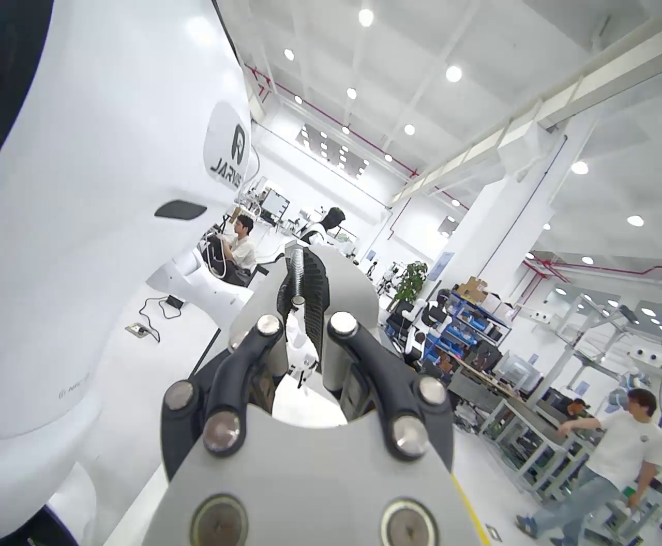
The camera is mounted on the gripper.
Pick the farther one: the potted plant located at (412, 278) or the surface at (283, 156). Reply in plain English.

The surface at (283, 156) is deeper.

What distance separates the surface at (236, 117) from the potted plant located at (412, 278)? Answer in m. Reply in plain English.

Looks like 5.43 meters.

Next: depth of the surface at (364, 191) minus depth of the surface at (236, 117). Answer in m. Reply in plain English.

7.57 meters more distance.

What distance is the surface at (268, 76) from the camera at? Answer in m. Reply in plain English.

Estimated at 7.05 meters.

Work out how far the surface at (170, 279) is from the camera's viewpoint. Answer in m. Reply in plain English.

Depth: 0.58 meters.

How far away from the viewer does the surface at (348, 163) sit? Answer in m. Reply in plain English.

It's about 7.82 meters away.

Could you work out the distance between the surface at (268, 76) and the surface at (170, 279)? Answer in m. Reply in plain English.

Somewhere around 8.52 meters.

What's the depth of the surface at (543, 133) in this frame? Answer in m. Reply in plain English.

3.63 meters.

